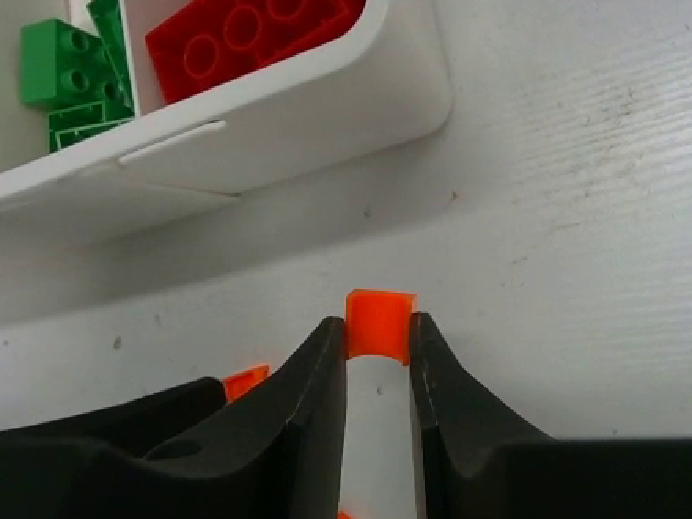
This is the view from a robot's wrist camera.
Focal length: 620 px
**Can you tell how far pixel (189, 321) is from the camera?
A) 0.58 metres B) 0.39 metres C) 0.17 metres D) 0.26 metres**
D) 0.26 metres

**quick q: pixel (486, 82) farther from cam than pixel (279, 27)?
A) Yes B) No**
A) Yes

**Depth estimate for pixel (51, 310), please.
A) 0.63 metres B) 0.30 metres**
B) 0.30 metres

**I'm trying to figure out if pixel (390, 54) or pixel (107, 349) is closer to the camera. Which?
A) pixel (107, 349) B) pixel (390, 54)**
B) pixel (390, 54)

**From the camera, how far is pixel (471, 120)?
A) 0.21 metres B) 0.11 metres**
A) 0.21 metres

**Could you work out the distance between pixel (471, 120) and pixel (390, 54)?
A) 0.08 metres B) 0.05 metres**
A) 0.08 metres

**Pixel (51, 310) and pixel (279, 27): distance?
A) 0.08 metres B) 0.19 metres C) 0.12 metres D) 0.05 metres**
B) 0.19 metres

